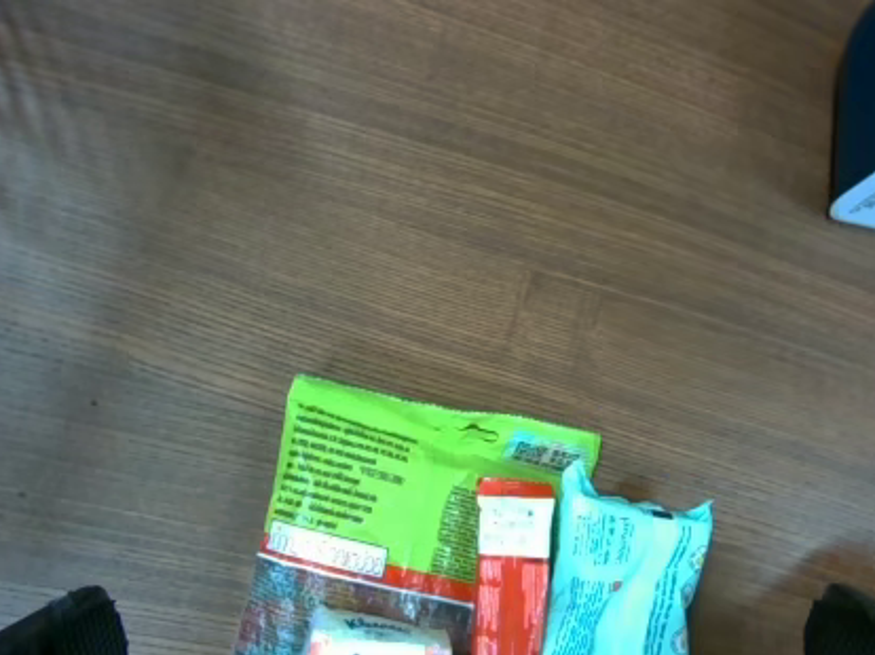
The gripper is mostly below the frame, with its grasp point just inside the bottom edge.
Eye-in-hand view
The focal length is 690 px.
Q1. The gripper must shift which way to line up with the red packet near column 516, row 503, left or right?
A1. Right

Q2. Give the horizontal offset in the image from the fingertips to the green packet near column 385, row 455.
A2. Left by 0.034 metres

Q3. Along the approach direction, how far is the red packet near column 516, row 503 past the fingertips?
A3. Around 0.166 metres

